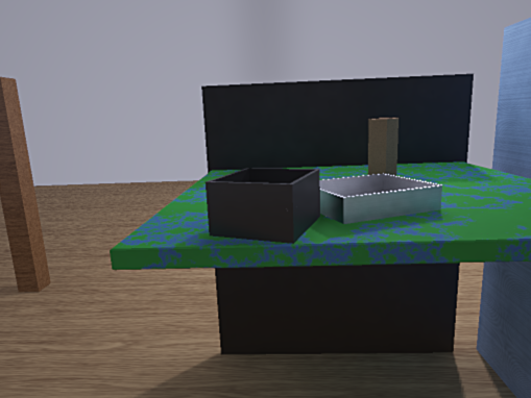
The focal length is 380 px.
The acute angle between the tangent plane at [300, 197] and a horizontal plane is 90 deg.
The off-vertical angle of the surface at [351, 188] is 0 deg.
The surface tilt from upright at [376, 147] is 0 deg.
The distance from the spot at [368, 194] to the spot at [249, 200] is 19.0 centimetres.
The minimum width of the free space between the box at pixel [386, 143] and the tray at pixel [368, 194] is 13.8 centimetres.
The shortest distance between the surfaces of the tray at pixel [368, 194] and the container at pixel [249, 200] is 1.0 centimetres.
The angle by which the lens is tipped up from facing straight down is 78 deg.
